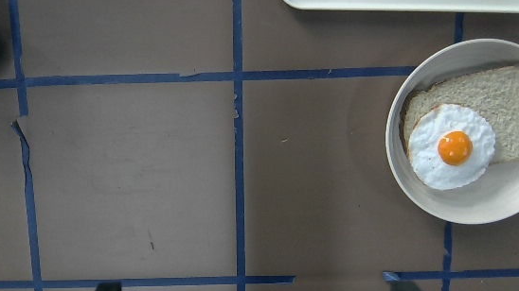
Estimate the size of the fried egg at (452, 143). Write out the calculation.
Real size ≈ 9.1 cm
Edges: (429, 185), (472, 109)
Apparent size = √((472 − 429)² + (185 − 109)²) = 87 px
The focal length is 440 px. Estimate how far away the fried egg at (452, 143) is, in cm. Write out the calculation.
Distance from the camera = focal length × real size ÷ apparent size = 440 × 9.1 ÷ 87 = 46.0 cm
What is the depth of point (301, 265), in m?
0.513
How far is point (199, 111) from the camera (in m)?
0.489
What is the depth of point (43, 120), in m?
0.492
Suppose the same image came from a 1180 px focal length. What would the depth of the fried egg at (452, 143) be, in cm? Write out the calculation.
Distance from the camera = focal length × real size ÷ apparent size = 1180 × 9.1 ÷ 87 = 123.4 cm
